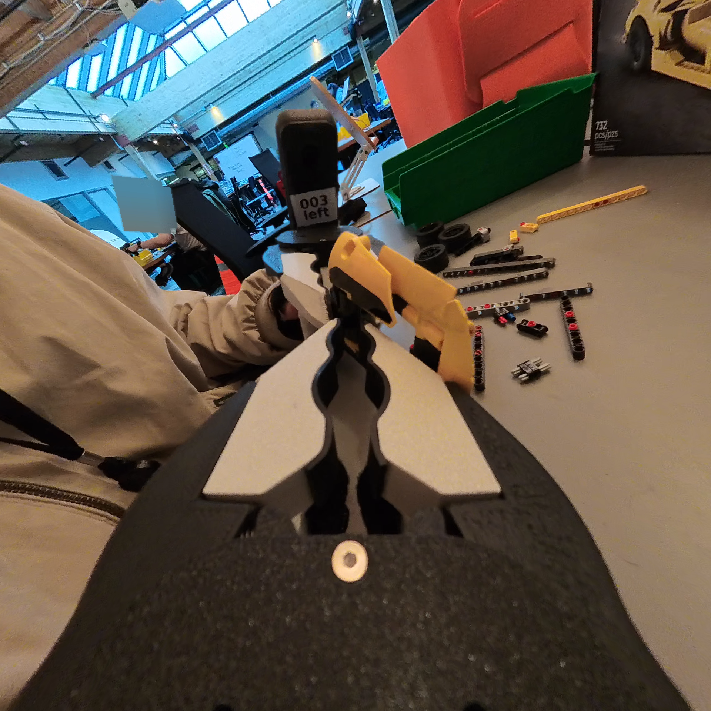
Relative to the camera, the surface at <383, 105> sits at a depth of four hundred thirty centimetres.
The camera sees the green bin at <488, 154> at a depth of forty-four centimetres.
From the orange bag at <481, 57> to the green bin at <488, 154> it is twenty-six centimetres.
Straight-line distance, the surface at <351, 471> to the surface at <681, 134>: fifty-two centimetres.
